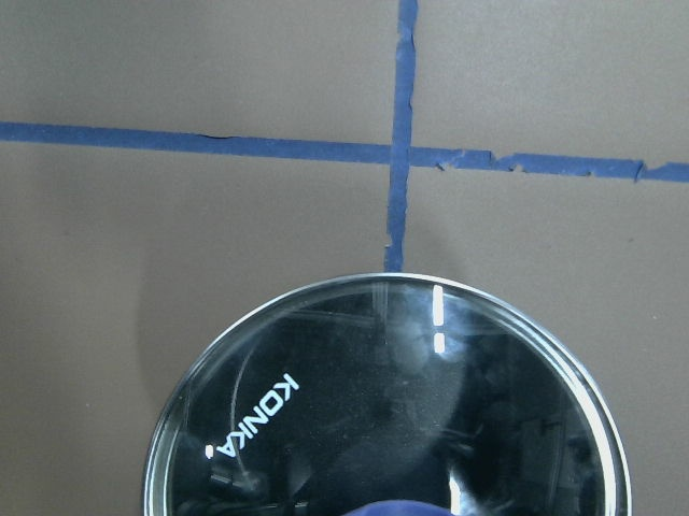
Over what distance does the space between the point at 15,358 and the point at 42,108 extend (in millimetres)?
136

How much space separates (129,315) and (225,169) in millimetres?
94

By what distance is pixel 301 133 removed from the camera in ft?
0.86

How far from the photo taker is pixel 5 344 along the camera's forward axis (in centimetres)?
27.1

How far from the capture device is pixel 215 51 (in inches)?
10.19

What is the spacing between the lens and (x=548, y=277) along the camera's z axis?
0.27 m

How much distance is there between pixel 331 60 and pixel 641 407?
250 millimetres

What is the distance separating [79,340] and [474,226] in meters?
0.22

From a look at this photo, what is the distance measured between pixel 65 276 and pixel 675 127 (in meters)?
0.33

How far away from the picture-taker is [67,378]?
27.2cm

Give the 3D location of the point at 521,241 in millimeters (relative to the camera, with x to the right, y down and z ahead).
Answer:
(94, -10, 265)

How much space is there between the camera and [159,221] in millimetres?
266

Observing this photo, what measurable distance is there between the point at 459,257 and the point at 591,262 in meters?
0.07

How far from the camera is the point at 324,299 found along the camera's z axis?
8.74 inches

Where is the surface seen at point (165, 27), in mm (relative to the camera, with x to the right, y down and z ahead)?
(-93, -121, 258)

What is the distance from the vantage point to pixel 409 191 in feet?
0.86

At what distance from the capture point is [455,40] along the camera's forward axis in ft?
0.84

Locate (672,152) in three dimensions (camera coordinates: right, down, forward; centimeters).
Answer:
(17.2, -5.7, 26.1)
